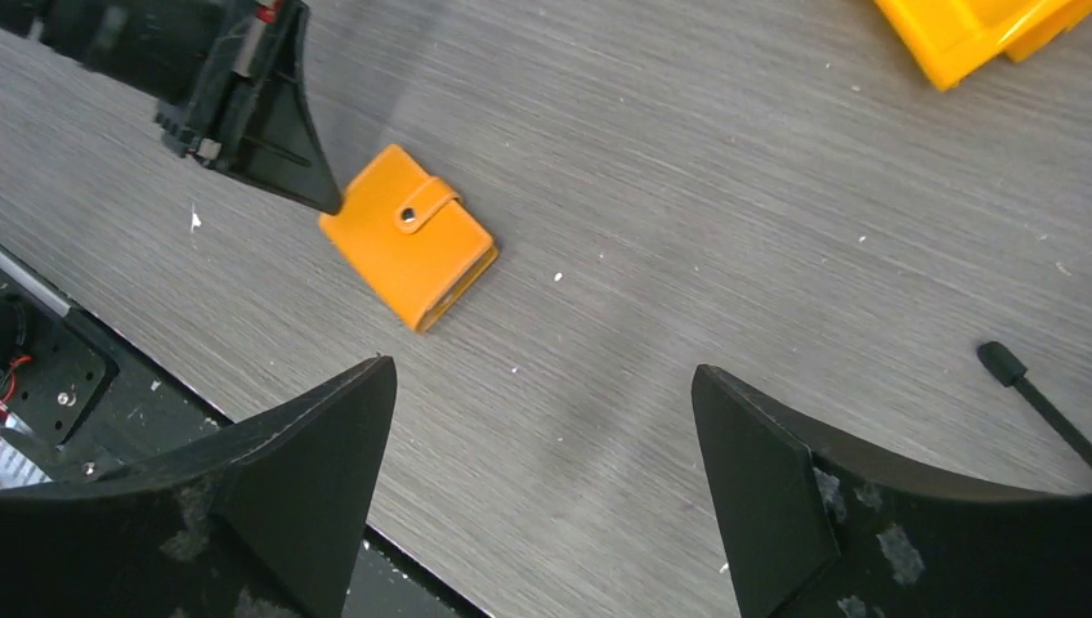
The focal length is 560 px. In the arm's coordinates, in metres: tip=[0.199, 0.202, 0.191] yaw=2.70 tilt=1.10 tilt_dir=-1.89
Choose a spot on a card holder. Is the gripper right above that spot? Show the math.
Card holder: at (407, 237)
Spot straight below the gripper: (615, 402)
Offset right in the picture ≈ -0.121 m
Offset up in the picture ≈ 0.099 m
Picture right, in the arm's axes = (cos(yaw), sin(yaw)) = (cos(2.70), sin(2.70)) = (-0.904, 0.427)
Picture up, in the arm's axes = (-sin(yaw), cos(yaw)) = (-0.427, -0.904)
Move = offset right × picture right + offset up × picture up = -0.121 × (-0.904, 0.427) + 0.099 × (-0.427, -0.904) = (0.067, -0.141) m
Goal = tip + move = (0.199, 0.202) + (0.067, -0.141) = (0.266, 0.061) m
Distance to move = √(0.067² + (-0.141)²) = 0.156 m
Lined up (within 0.02 m)? 0.156 ≥ 0.02, so no
